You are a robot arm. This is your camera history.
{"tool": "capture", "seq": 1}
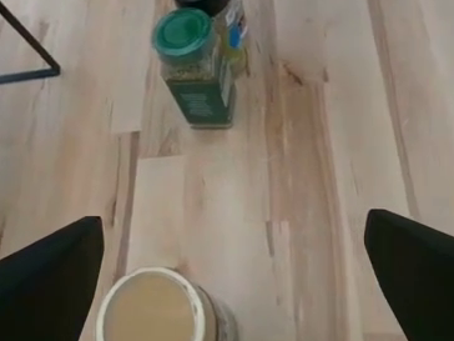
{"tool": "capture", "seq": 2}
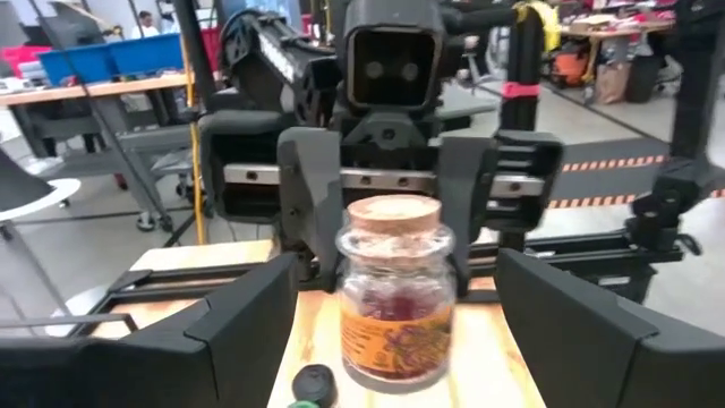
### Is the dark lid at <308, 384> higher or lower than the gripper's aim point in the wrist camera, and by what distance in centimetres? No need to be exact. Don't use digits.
twenty-four centimetres down

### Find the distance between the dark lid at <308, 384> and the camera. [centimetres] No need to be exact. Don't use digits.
thirty-six centimetres

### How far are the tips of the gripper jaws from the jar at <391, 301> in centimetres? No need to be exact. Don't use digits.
one centimetre

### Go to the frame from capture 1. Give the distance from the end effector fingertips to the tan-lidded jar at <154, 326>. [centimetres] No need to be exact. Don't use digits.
twelve centimetres

